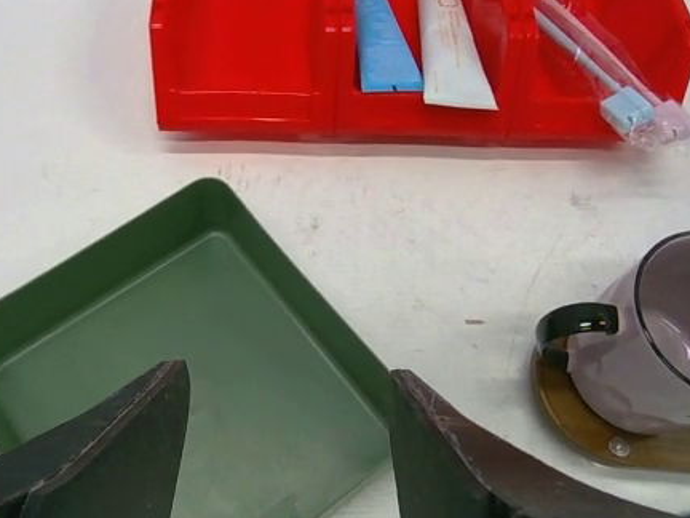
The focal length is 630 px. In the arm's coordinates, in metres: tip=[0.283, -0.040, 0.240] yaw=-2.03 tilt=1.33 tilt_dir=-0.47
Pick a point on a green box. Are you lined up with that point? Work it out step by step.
Green box: at (238, 381)
Going straight down, the gripper lands at: (274, 509)
Offset right in the image ≈ -0.025 m
Offset up in the image ≈ 0.075 m
Image right, in the arm's axes = (cos(yaw), sin(yaw)) = (cos(-2.03), sin(-2.03)) = (-0.443, -0.896)
Image up, in the arm's axes = (-sin(yaw), cos(yaw)) = (0.896, -0.443)
Move = offset right * image right + offset up * image up = -0.025 * (-0.443, -0.896) + 0.075 * (0.896, -0.443) = (0.078, -0.011) m
Target = tip + move = (0.283, -0.040) + (0.078, -0.011) = (0.361, -0.051) m
Length of the move = sqrt(0.078^2 + (-0.011)^2) = 0.079 m
Lined up (within 0.02 m)? 0.079 >= 0.02, so no
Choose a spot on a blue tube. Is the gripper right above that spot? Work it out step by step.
Blue tube: at (384, 32)
Going straight down, the gripper lands at: (274, 509)
Offset right in the image ≈ 0.065 m
Offset up in the image ≈ 0.322 m
Image right, in the arm's axes = (cos(yaw), sin(yaw)) = (cos(-2.03), sin(-2.03)) = (-0.443, -0.896)
Image up, in the arm's axes = (-sin(yaw), cos(yaw)) = (0.896, -0.443)
Move = offset right * image right + offset up * image up = 0.065 * (-0.443, -0.896) + 0.322 * (0.896, -0.443) = (0.260, -0.201) m
Target = tip + move = (0.283, -0.040) + (0.260, -0.201) = (0.543, -0.241) m
Length of the move = sqrt(0.260^2 + (-0.201)^2) = 0.329 m
Lined up (within 0.02 m)? 0.329 >= 0.02, so no
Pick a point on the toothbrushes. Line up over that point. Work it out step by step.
Toothbrushes: at (606, 64)
Going straight down, the gripper lands at: (274, 509)
Offset right in the image ≈ 0.222 m
Offset up in the image ≈ 0.298 m
Image right, in the arm's axes = (cos(yaw), sin(yaw)) = (cos(-2.03), sin(-2.03)) = (-0.443, -0.896)
Image up, in the arm's axes = (-sin(yaw), cos(yaw)) = (0.896, -0.443)
Move = offset right * image right + offset up * image up = 0.222 * (-0.443, -0.896) + 0.298 * (0.896, -0.443) = (0.169, -0.331) m
Target = tip + move = (0.283, -0.040) + (0.169, -0.331) = (0.452, -0.371) m
Length of the move = sqrt(0.169^2 + (-0.331)^2) = 0.372 m
Lined up already (within 0.02 m)? 0.372 >= 0.02, so no
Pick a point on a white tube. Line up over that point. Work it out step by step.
White tube: at (451, 42)
Going straight down, the gripper lands at: (274, 509)
Offset right in the image ≈ 0.112 m
Offset up in the image ≈ 0.311 m
Image right, in the arm's axes = (cos(yaw), sin(yaw)) = (cos(-2.03), sin(-2.03)) = (-0.443, -0.896)
Image up, in the arm's axes = (-sin(yaw), cos(yaw)) = (0.896, -0.443)
Move = offset right * image right + offset up * image up = 0.112 * (-0.443, -0.896) + 0.311 * (0.896, -0.443) = (0.229, -0.238) m
Target = tip + move = (0.283, -0.040) + (0.229, -0.238) = (0.512, -0.278) m
Length of the move = sqrt(0.229^2 + (-0.238)^2) = 0.330 m
Lined up already (within 0.02 m)? 0.330 >= 0.02, so no
